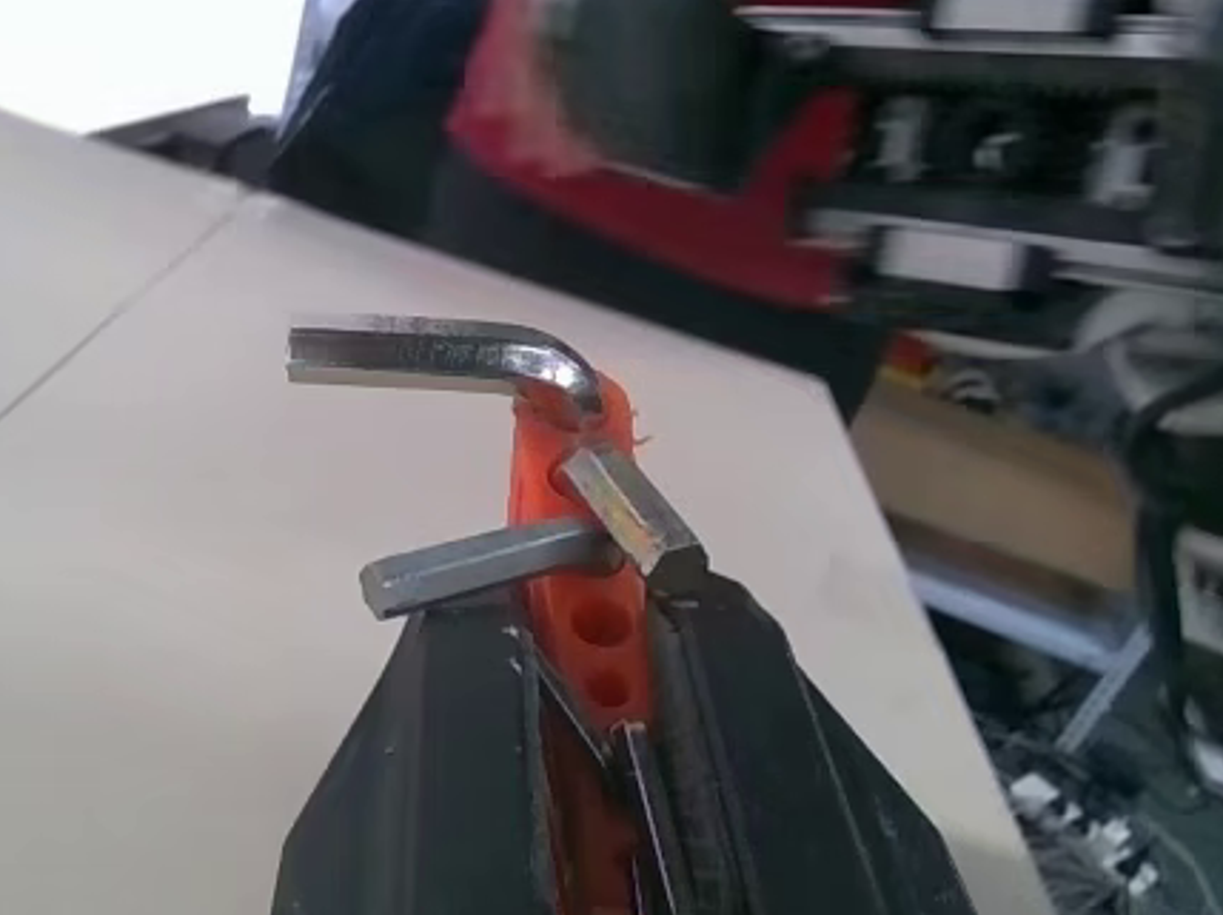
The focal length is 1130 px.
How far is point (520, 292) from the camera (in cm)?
73.9
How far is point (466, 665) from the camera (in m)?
0.076
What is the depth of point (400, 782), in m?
0.067
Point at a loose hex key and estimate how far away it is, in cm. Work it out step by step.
Pixel: (440, 354)
Opposite edges: (288, 339), (599, 377)
Apparent span = √((599 − 288)² + (377 − 339)²) = 313 px
Real span ≈ 2.6 cm
Distance from the camera = focal length × real span / apparent span = 1130 × 2.6 / 313 = 9.4 cm
